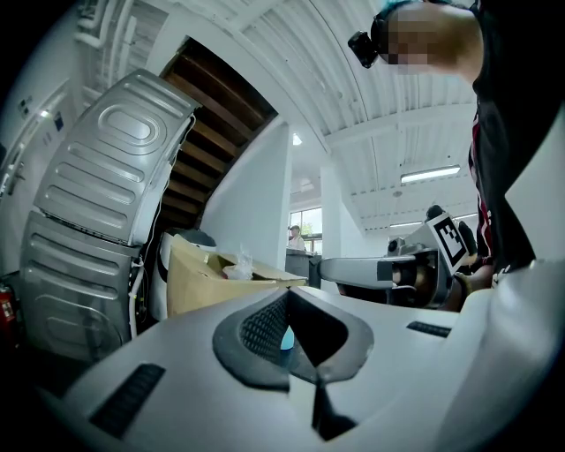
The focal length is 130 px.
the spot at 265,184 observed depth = 1.26 metres.
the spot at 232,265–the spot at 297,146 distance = 1.73 metres.
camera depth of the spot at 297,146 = 1.72 metres.
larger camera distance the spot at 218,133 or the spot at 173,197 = The spot at 173,197.
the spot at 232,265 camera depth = 0.74 metres.
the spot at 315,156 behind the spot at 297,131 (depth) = 0.38 metres.
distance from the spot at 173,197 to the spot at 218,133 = 1.10 metres.
